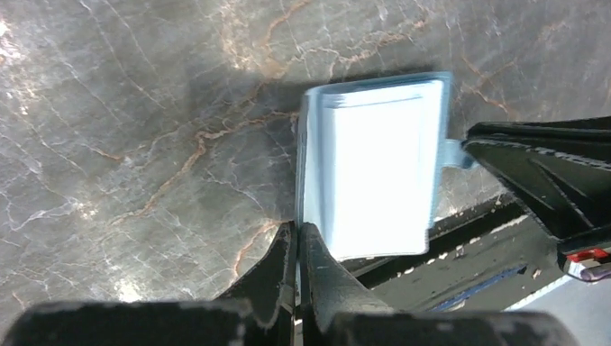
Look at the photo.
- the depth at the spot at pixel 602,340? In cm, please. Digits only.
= 57.4
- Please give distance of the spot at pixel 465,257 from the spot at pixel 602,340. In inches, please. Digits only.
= 17.3
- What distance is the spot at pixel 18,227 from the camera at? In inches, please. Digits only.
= 6.5
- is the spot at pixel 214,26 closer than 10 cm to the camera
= no
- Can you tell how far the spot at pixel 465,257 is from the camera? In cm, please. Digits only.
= 32.3
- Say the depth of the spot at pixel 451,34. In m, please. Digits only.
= 0.224
